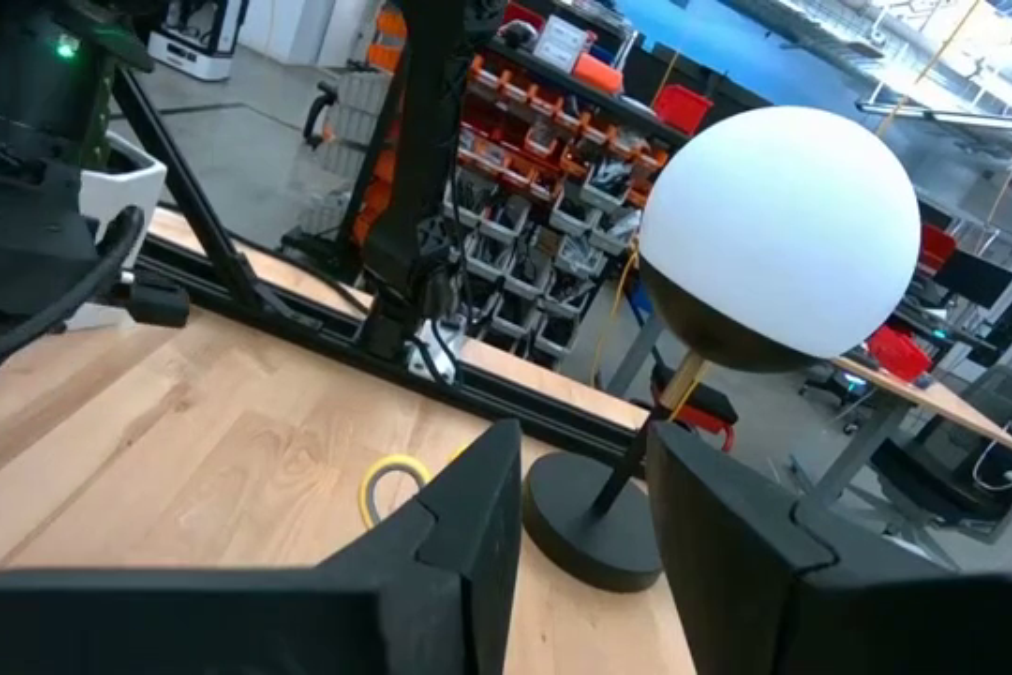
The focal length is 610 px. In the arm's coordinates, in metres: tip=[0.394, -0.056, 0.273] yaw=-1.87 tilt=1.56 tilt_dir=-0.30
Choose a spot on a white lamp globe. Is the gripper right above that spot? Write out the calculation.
White lamp globe: pixel (778, 231)
Spot straight below the gripper: below the picture
Gap right in the picture ≈ 0.154 m
Gap up in the picture ≈ 0.303 m
Picture right, in the arm's axes = (cos(yaw), sin(yaw)) = (cos(-1.87), sin(-1.87)) = (-0.295, -0.956)
Picture up, in the arm's axes = (-sin(yaw), cos(yaw)) = (0.956, -0.295)
Move = gap right · picture right + gap up · picture up = 0.154 · (-0.295, -0.956) + 0.303 · (0.956, -0.295) = (0.244, -0.237) m
Target = tip + move = (0.394, -0.056) + (0.244, -0.237) = (0.638, -0.293) m
Distance to move = √(0.244² + (-0.237)²) = 0.340 m
Lined up (within 0.02 m)? 0.340 ≥ 0.02, so no
